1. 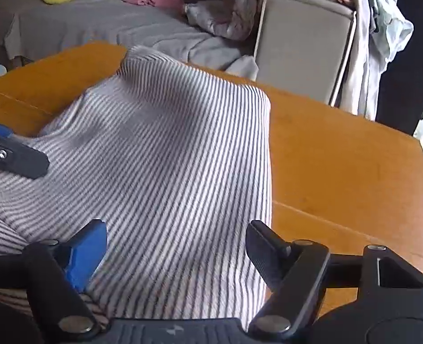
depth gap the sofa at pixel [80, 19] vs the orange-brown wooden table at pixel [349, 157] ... 72.3 centimetres
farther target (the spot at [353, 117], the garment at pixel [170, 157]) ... the spot at [353, 117]
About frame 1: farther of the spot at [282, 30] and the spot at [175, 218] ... the spot at [282, 30]
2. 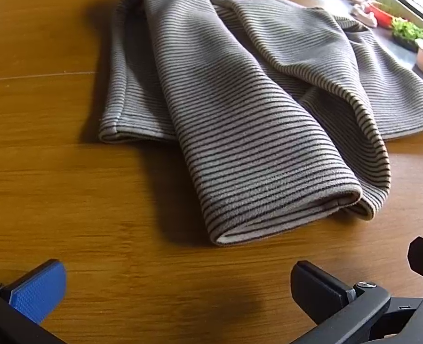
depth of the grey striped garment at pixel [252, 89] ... 21.2 centimetres
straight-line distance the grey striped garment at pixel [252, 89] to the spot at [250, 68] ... 2.1 centimetres
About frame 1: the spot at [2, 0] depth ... 128.2 centimetres
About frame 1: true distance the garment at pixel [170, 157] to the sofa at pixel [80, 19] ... 111.0 centimetres
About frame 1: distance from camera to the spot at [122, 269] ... 17.0 centimetres
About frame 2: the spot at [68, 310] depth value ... 14.0 centimetres
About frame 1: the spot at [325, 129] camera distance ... 41.2 centimetres
